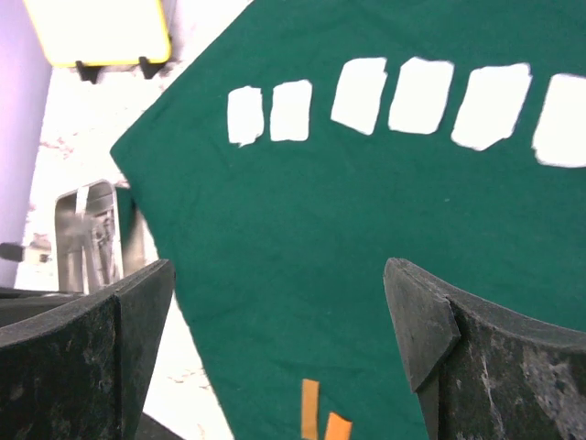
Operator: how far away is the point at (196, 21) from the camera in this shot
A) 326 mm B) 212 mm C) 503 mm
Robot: C
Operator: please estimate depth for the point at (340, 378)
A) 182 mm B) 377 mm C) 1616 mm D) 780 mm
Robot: B
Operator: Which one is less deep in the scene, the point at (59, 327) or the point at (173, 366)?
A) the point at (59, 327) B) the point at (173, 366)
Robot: A
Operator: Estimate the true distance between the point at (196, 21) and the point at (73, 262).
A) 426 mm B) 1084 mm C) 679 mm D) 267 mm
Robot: A
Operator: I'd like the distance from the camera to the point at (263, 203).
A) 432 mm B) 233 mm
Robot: A
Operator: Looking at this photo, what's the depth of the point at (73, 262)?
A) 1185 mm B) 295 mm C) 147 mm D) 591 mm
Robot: D
